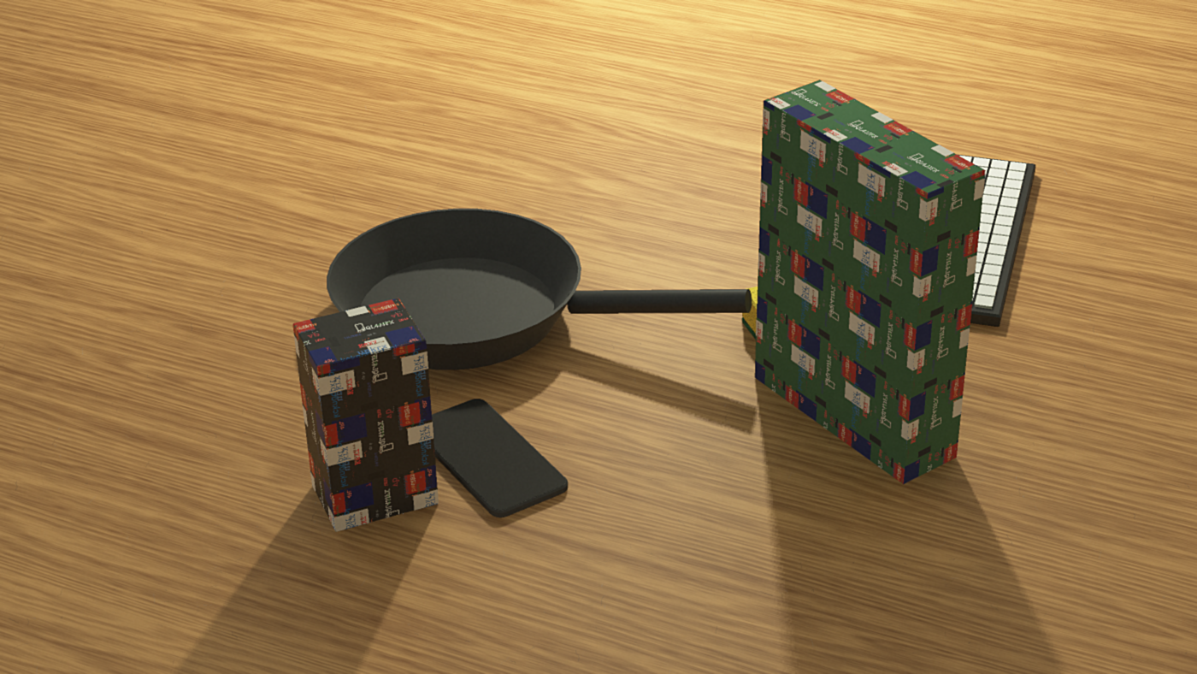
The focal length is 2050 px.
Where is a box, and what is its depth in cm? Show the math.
Position in the image: (865, 276)
Edges: (843, 440), (876, 111)
Size in pixels = √((876 - 843)² + (440 - 111)²) = 331 px
True size ≈ 29.1 cm
Depth = focal length · true size / size in pixels = 2050 · 29.1 / 331 = 180.2 cm
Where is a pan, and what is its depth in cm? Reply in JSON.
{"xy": [488, 283], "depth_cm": 198.9}
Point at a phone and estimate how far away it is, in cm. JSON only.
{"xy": [493, 459], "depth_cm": 174.8}
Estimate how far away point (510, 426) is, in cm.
178.7
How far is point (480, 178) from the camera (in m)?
2.17
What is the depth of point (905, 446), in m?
1.70
